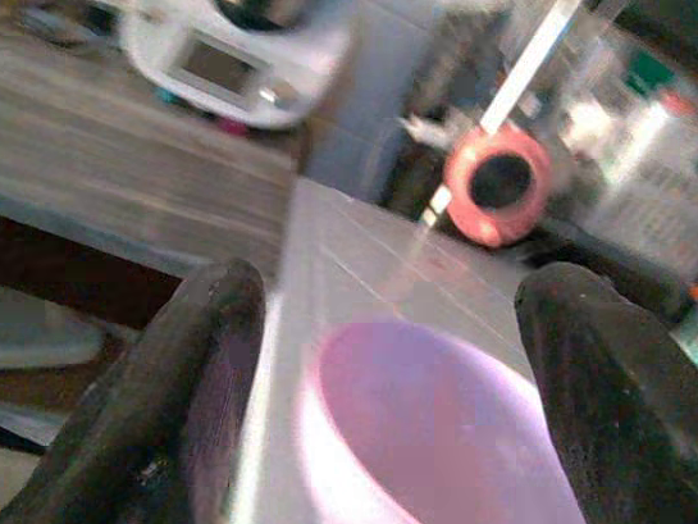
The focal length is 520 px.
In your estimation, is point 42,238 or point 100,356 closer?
point 42,238

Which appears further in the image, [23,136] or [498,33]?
[498,33]

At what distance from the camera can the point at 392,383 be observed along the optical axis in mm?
232

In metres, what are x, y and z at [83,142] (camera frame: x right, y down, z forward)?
(-0.231, -0.104, 0.448)

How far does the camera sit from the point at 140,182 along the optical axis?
1.409ft

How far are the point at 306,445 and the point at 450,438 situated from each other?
0.252ft

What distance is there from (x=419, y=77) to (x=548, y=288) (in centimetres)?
82.6

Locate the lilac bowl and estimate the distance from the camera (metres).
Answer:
(443, 447), 0.232 metres

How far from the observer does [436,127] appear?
787 mm

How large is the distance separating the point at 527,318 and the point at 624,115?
0.724 metres

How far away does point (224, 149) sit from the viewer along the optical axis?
607mm

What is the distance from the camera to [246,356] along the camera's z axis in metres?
0.088

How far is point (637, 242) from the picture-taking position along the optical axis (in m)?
0.723

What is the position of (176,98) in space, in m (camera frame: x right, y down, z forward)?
(-0.226, -0.215, 0.672)

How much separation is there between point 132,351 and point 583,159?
77.0 cm

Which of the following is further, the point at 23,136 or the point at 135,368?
the point at 23,136

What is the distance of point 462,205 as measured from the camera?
67.1cm

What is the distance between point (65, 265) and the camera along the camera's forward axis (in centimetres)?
37.9
